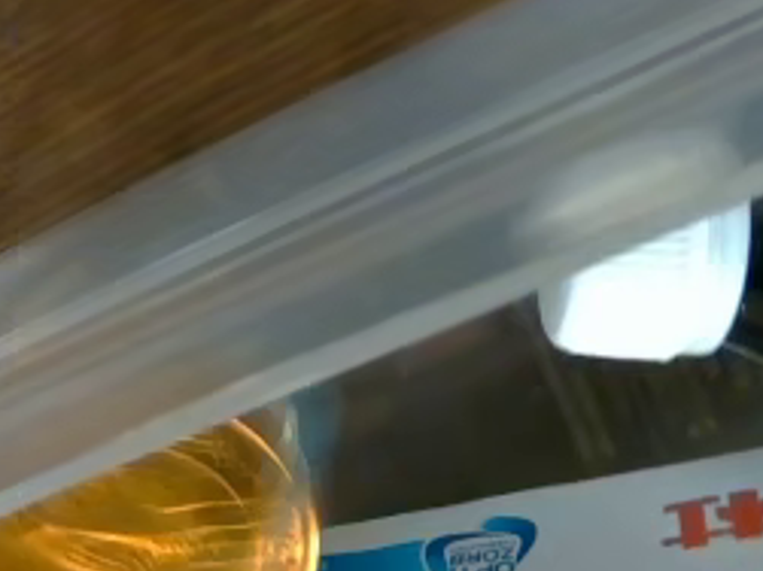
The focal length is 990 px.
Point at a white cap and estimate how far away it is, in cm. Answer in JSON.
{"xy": [645, 308], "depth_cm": 12.6}
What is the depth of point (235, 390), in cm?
16.6
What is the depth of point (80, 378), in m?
0.166
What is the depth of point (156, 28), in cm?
14.1
